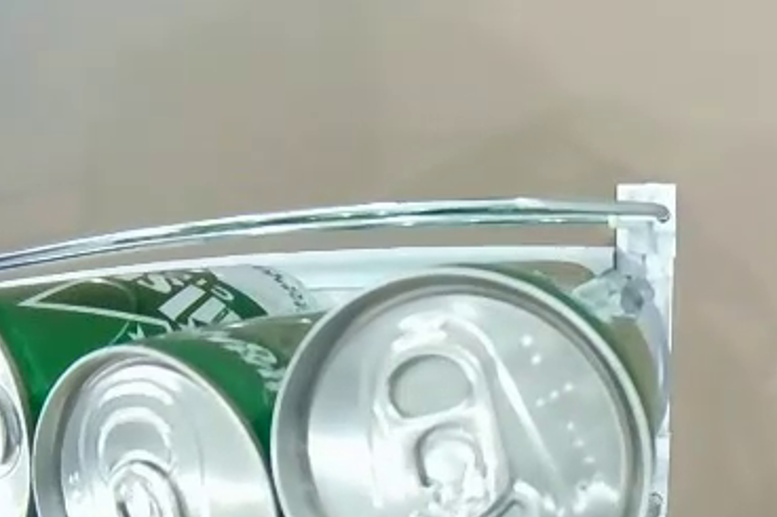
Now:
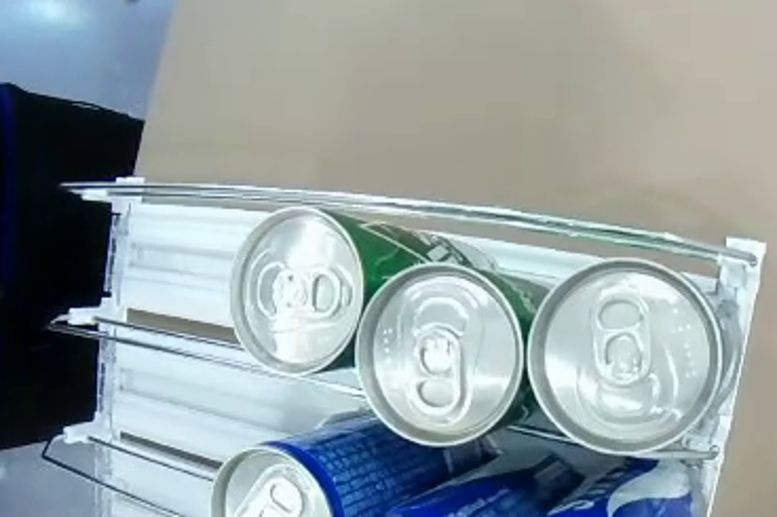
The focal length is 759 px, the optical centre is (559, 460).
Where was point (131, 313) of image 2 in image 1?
out of view
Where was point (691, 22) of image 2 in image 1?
out of view
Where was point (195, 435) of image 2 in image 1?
out of view
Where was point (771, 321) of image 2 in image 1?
[702, 288]
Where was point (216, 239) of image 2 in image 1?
out of view
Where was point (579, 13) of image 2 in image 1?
out of view
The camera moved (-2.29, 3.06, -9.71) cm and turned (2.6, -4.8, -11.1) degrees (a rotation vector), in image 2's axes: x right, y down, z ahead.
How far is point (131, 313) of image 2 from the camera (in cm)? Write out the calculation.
Match in image 1: out of view, so can't triangulate
Depth ≈ 40.8 cm
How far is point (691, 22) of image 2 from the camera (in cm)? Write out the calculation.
Match in image 1: out of view, so can't triangulate
Depth ≈ 30.1 cm
